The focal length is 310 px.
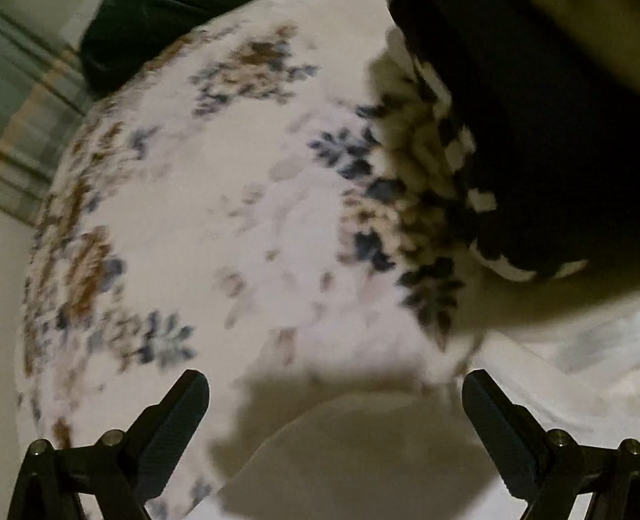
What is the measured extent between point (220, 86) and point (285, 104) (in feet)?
0.528

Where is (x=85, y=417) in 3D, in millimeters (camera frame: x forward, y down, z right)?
(250, 178, -281)

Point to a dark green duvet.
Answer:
(191,0)

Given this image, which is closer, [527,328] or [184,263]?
[527,328]

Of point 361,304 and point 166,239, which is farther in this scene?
point 166,239

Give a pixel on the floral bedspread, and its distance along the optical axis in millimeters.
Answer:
(241, 222), 258 millimeters

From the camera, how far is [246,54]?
398mm

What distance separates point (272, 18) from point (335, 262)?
502 mm

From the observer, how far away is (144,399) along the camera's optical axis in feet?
0.770

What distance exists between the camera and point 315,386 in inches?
7.43

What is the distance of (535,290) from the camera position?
0.154 m

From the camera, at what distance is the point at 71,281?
381mm

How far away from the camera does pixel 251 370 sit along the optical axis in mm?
213

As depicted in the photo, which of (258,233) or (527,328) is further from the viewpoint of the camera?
(258,233)

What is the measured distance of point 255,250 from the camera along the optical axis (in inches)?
9.75

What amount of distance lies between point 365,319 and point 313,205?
0.100 meters

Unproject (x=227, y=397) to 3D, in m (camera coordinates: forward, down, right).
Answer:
(0.213, 0.104, -0.072)

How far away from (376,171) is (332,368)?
0.489 ft

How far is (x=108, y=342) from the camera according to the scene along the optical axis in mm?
279
